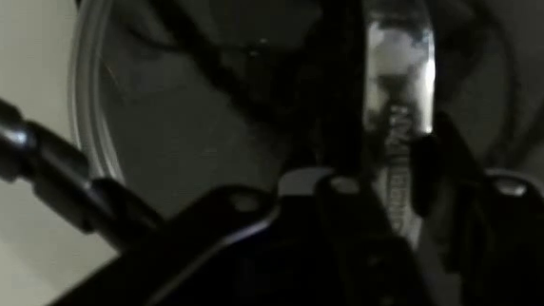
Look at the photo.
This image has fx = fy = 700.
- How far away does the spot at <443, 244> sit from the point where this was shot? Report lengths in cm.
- 15.0 centimeters
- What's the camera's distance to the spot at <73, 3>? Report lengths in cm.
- 21.3 centimeters
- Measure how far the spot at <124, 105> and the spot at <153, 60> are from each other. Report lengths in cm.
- 1.7 centimeters
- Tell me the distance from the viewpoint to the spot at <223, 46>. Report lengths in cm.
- 19.5 centimeters
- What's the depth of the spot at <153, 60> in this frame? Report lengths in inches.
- 7.8 inches
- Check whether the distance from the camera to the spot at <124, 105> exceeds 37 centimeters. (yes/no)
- no
